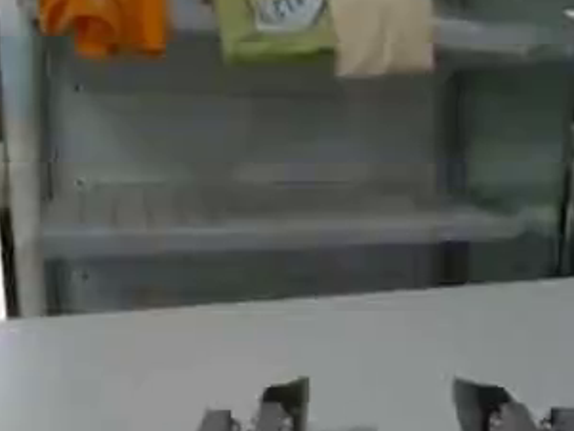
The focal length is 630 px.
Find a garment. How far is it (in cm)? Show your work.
Position in the image: (275, 23)
Edges: (218, 17), (330, 17)
Span in the image = 330 - 218 = 112 px
Actual span ≈ 18.7 cm
Distance = focal length · actual span / span in the image = 630 · 18.7 / 112 = 105.2 cm
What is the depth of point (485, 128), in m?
1.492
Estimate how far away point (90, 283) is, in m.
1.343
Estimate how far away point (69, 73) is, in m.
1.291
